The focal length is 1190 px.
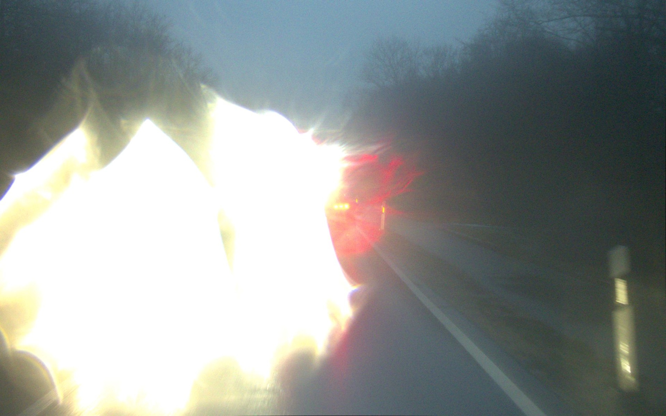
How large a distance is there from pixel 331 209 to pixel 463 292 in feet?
19.4

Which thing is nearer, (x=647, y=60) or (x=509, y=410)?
(x=509, y=410)

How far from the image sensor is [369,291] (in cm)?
2389

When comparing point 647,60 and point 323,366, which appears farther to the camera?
point 647,60

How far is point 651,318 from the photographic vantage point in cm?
877

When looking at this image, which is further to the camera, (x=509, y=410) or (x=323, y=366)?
(x=323, y=366)

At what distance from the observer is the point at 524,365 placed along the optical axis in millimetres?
11047

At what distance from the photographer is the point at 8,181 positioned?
4345cm

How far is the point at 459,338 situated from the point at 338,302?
11.1m

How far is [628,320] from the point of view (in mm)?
8749

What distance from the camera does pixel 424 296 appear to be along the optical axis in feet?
57.2

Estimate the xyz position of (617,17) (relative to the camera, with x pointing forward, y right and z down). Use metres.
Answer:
(33.02, 7.97, -5.14)

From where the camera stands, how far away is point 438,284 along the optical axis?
63.7ft

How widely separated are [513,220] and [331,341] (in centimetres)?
3600

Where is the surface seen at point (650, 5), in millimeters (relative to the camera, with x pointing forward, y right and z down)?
(33787, 9077, -5599)

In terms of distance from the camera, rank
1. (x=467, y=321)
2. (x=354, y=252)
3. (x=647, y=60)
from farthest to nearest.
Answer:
(x=647, y=60) → (x=354, y=252) → (x=467, y=321)

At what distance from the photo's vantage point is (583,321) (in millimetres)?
8800

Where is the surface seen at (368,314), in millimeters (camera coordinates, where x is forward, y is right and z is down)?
(23530, 752, 2181)

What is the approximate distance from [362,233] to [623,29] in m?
13.5

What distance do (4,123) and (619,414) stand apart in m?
41.9

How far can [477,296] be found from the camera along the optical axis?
58.7 feet

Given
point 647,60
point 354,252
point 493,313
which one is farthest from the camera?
point 647,60

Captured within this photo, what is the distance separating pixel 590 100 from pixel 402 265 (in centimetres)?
2552
